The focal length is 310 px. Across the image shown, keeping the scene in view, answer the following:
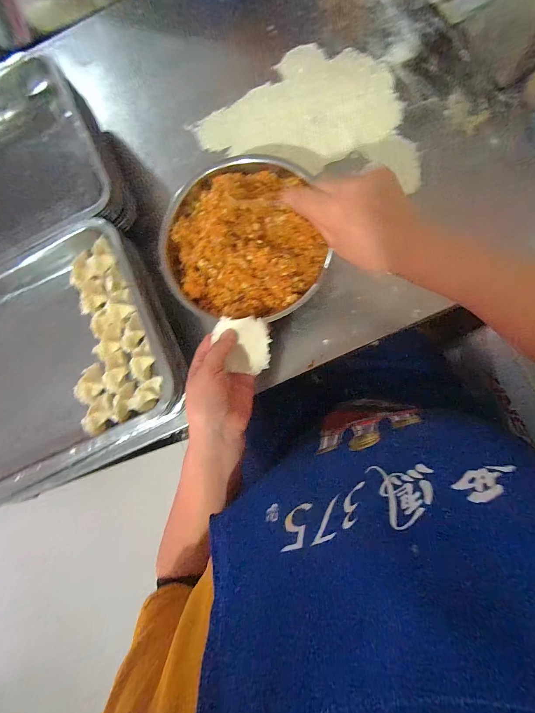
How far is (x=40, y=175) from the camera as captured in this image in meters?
0.61

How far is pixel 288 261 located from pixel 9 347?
50.0 cm

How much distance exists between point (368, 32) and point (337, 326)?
51.9 cm

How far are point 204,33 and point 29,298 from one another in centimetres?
56.8

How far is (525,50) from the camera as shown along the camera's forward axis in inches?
15.44

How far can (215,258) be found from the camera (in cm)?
41.8

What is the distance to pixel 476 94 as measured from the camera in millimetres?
454

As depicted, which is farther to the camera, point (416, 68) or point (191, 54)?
point (191, 54)

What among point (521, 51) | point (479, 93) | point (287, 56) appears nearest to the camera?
point (521, 51)

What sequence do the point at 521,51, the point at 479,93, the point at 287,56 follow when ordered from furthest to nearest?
1. the point at 287,56
2. the point at 479,93
3. the point at 521,51

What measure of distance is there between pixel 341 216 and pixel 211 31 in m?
0.58

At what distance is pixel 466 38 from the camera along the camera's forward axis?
45.8 cm

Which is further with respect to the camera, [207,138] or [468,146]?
[207,138]

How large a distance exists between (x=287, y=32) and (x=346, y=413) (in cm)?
66.1

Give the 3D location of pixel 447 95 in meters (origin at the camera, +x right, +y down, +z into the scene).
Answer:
(0.288, -0.416, 0.470)

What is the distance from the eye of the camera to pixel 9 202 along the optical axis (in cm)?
60.8

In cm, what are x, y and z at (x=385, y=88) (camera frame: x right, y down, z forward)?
(19.2, -43.4, 48.2)

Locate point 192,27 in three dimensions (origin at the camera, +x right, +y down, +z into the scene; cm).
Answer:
(-13.3, -60.0, 56.1)

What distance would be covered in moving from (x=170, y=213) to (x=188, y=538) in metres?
0.41

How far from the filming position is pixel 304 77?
50.1 centimetres

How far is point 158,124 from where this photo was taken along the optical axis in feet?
1.86

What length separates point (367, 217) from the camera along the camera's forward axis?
266mm

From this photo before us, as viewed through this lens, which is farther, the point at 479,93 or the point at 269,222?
the point at 479,93
